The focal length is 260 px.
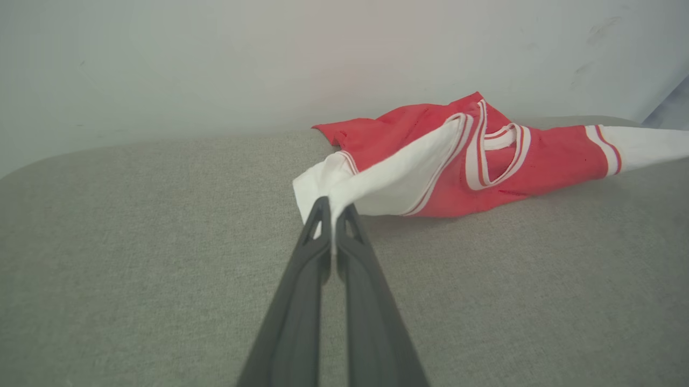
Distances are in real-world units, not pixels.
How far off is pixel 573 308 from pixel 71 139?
0.775 meters

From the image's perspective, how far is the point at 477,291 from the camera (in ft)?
0.712

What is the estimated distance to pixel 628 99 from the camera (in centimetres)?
75.8

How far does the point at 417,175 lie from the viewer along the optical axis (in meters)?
0.147

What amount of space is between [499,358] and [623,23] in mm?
832

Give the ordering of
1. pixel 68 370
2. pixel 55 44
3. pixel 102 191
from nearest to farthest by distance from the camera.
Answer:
1. pixel 68 370
2. pixel 102 191
3. pixel 55 44

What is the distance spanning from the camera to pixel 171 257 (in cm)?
22.1

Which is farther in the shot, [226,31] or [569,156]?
[226,31]

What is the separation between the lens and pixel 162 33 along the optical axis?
392 mm

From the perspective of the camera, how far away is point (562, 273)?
23.4cm

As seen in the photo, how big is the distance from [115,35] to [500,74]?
28.93 inches

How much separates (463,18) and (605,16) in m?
0.369

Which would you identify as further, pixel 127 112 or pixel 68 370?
pixel 127 112

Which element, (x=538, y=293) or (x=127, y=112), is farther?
(x=127, y=112)

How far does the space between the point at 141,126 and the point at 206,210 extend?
0.363m

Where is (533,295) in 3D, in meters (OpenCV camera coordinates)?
(0.163, 0.094, 0.218)

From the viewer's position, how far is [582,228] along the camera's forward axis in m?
0.273

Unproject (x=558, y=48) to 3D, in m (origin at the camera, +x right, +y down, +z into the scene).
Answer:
(0.494, -0.314, 0.573)

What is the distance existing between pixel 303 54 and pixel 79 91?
15.00 inches

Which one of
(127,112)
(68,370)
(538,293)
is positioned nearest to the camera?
(68,370)

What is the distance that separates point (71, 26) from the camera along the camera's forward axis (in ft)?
1.164

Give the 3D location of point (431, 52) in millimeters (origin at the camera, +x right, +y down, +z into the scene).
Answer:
(176, -265, 514)

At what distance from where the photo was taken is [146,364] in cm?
16.7
